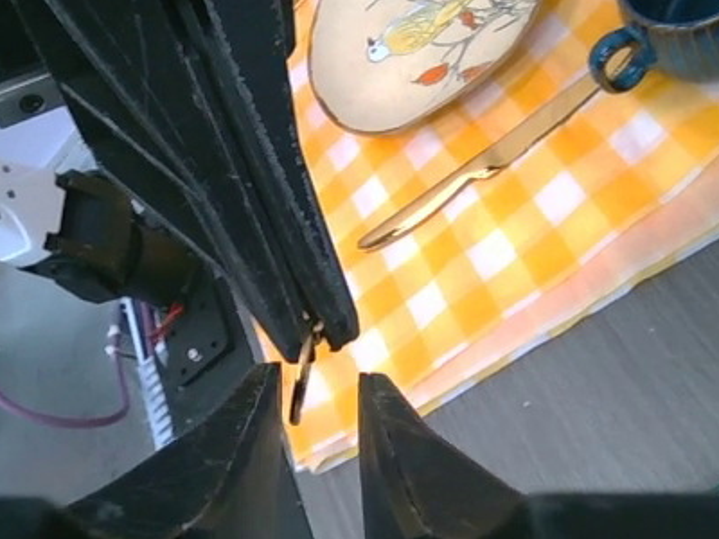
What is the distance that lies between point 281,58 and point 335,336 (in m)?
0.055

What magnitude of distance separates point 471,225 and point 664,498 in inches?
16.54

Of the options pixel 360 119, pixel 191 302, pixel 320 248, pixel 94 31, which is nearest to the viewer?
pixel 94 31

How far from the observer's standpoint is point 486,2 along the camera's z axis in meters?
0.485

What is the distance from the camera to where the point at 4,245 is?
47.2 cm

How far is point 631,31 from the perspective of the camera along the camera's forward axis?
361mm

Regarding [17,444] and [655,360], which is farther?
[17,444]

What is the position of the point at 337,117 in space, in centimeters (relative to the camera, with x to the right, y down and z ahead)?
(-1.7, -11.1, 52.2)

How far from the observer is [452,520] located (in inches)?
2.74

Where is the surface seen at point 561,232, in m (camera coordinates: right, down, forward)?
(0.115, -0.021, 0.409)

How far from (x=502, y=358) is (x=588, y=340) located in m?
0.050

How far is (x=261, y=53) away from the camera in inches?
5.01

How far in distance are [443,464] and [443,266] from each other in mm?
365

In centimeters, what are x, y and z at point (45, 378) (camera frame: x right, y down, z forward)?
(-33.3, 11.5, 72.7)

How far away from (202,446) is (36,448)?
68.9cm

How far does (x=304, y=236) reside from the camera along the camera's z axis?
0.136 metres

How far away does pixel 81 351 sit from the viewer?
69.8cm

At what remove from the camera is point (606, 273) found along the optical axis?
38.6 cm

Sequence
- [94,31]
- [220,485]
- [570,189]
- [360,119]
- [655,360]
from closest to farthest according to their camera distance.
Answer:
[220,485], [94,31], [655,360], [570,189], [360,119]

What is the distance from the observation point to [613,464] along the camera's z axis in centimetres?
36.0

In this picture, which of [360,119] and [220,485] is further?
[360,119]

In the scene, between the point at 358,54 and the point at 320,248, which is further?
the point at 358,54
